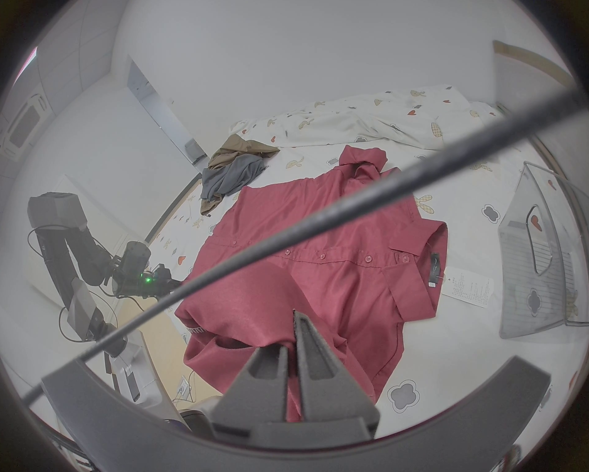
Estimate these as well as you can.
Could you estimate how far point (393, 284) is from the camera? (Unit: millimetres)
195 mm from the camera.

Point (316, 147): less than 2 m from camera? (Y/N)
Y

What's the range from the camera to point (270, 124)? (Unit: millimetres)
947 mm, roughly.

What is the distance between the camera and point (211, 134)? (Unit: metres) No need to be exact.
1.63 m, roughly.

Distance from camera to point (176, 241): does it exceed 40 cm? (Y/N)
Y

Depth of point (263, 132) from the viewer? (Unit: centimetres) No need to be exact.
It's 96 cm away.

